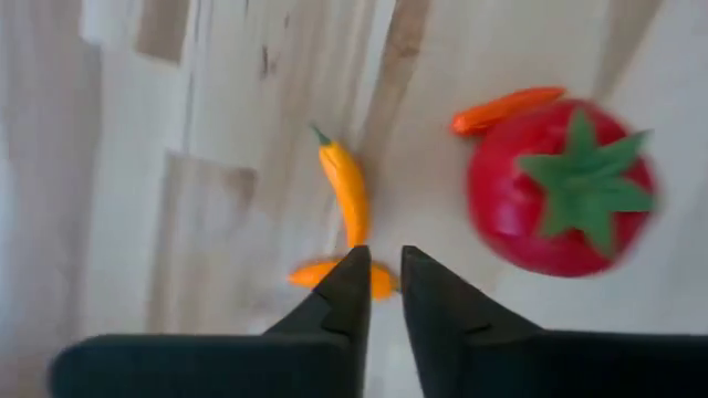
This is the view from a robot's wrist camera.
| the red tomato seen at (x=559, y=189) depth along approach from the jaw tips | 1.5 centimeters |
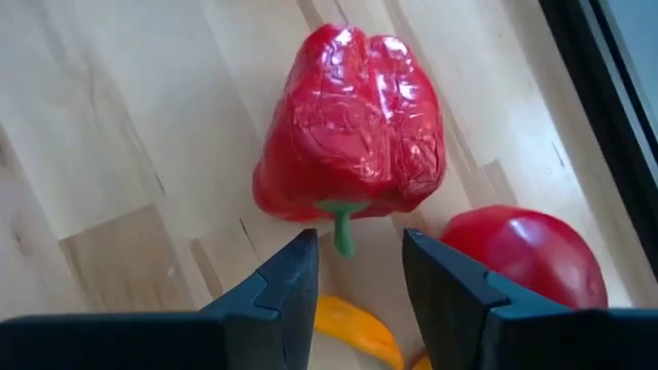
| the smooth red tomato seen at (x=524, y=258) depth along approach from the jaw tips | 0.9 centimeters |
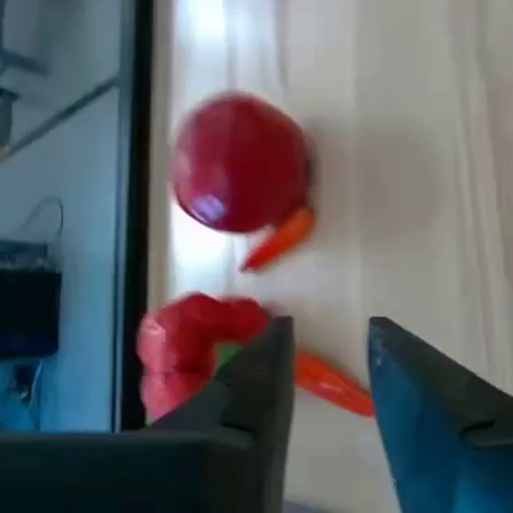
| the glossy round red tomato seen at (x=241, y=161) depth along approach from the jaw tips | 10.8 centimeters |
